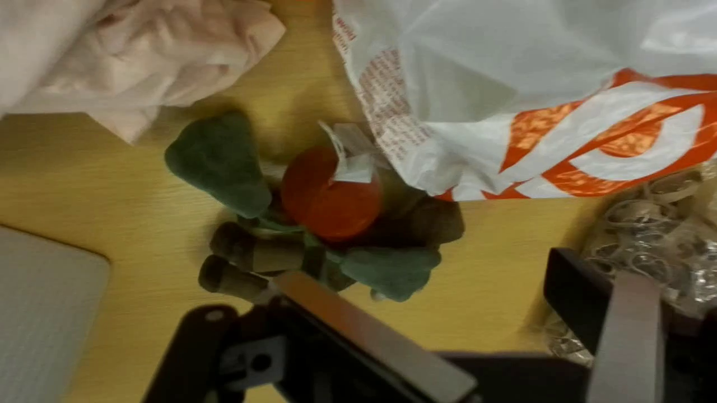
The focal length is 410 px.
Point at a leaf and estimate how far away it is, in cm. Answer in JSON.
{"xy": [221, 162], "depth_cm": 28.0}
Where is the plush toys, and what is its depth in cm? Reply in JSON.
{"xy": [331, 212], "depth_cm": 28.5}
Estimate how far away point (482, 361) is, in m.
0.093
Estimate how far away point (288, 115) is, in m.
0.308
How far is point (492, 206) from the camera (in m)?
0.390
